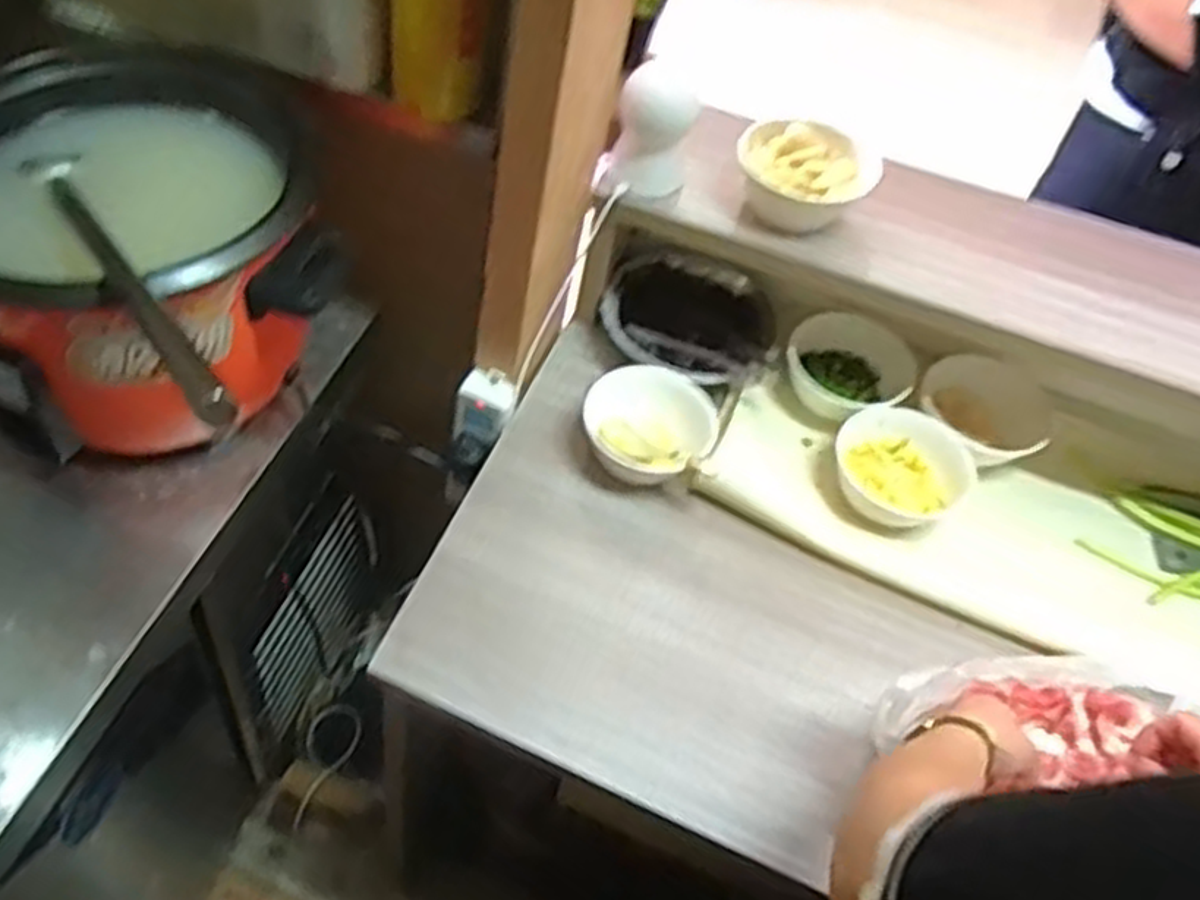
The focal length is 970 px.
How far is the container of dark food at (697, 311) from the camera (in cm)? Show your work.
Edges: (606, 286), (773, 345)
True size ≈ 18.7 cm
Size in the image = √((773 - 606)² + (345 - 286)²) = 177 px
Depth = focal length × true size / size in the image = 970 × 18.7 / 177 = 102.5 cm
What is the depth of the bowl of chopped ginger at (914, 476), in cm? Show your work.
Edges: (834, 467), (976, 467)
True size ≈ 13.4 cm
Size in the image = 976 - 834 = 142 px
Depth = focal length × true size / size in the image = 970 × 13.4 / 142 = 91.5 cm
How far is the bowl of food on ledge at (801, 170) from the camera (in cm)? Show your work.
Edges: (740, 168), (883, 168)
True size ≈ 13.4 cm
Size in the image = 883 - 740 = 143 px
Depth = focal length × true size / size in the image = 970 × 13.4 / 143 = 90.9 cm
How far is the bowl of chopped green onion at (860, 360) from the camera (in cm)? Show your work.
Edges: (785, 367), (919, 367)
True size ≈ 13.4 cm
Size in the image = 919 - 785 = 134 px
Depth = focal length × true size / size in the image = 970 × 13.4 / 134 = 97.0 cm
